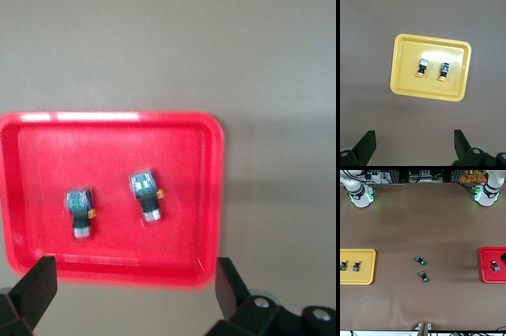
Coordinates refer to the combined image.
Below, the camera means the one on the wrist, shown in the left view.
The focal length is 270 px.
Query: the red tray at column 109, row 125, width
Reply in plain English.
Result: Just about 335 mm.
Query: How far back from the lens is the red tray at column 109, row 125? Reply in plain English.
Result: 402 mm from the camera.
